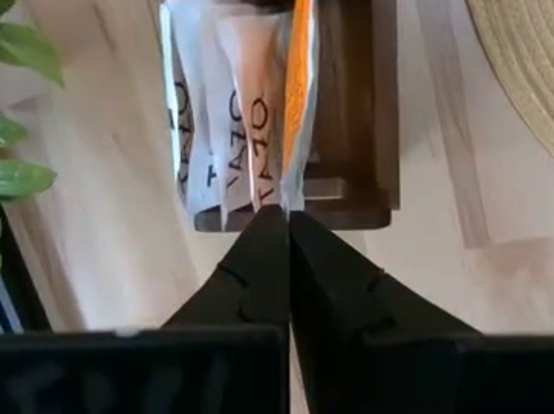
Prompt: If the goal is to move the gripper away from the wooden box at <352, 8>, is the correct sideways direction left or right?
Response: left

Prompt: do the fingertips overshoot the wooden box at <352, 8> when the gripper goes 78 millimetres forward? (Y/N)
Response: N

